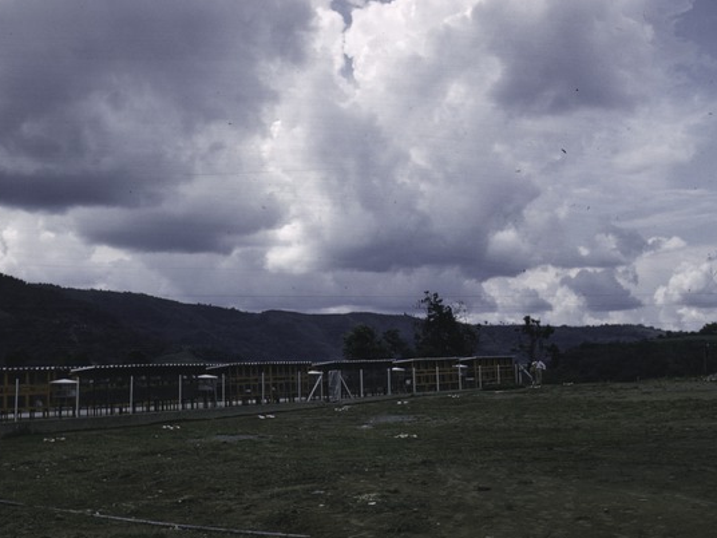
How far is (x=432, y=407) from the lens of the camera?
3993cm

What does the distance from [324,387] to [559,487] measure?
4163 centimetres

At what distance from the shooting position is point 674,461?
15.0m

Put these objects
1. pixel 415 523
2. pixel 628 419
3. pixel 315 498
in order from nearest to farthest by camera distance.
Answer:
pixel 415 523 < pixel 315 498 < pixel 628 419

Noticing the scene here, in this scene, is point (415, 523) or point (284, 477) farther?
point (284, 477)

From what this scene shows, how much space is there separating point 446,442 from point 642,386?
40.7 meters

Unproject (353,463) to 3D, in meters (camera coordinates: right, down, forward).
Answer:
(-0.11, 4.58, 17.02)

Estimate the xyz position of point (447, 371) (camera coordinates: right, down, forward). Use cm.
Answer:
(773, 894, 6335)

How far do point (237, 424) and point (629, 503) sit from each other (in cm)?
2294

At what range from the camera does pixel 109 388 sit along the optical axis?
40.9 metres

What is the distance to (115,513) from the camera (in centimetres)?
1238

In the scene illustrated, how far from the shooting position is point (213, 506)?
502 inches

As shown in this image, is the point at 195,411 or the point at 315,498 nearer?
the point at 315,498

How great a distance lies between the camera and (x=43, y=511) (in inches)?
489

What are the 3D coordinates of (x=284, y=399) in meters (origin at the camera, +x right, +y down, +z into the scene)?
(-5.35, 9.41, 51.99)

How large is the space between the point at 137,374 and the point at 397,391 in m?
28.3

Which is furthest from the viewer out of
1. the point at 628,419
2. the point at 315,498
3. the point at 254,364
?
the point at 254,364

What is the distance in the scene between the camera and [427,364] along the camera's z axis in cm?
6356

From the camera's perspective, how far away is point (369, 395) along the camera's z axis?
54953 mm

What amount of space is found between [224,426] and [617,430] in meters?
16.4

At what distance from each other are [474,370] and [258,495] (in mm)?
54867

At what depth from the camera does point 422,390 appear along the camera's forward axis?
202 ft

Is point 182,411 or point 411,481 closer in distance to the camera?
point 411,481
